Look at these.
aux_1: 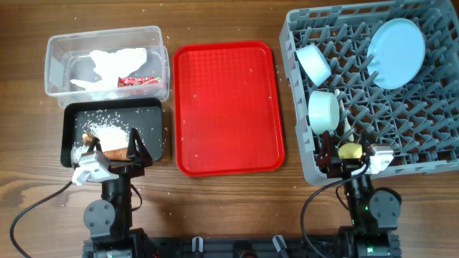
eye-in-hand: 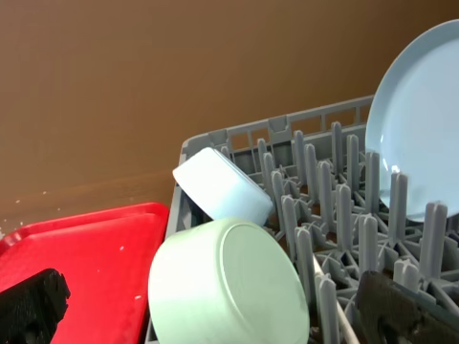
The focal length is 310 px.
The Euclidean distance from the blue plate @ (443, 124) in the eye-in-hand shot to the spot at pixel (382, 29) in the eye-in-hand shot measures 0.283m.
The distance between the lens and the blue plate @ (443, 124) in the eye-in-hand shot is 0.317m.
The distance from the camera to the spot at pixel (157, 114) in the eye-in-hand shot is 0.594m.
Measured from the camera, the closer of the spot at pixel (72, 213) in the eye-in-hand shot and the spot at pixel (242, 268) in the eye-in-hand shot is the spot at pixel (242, 268) in the eye-in-hand shot.
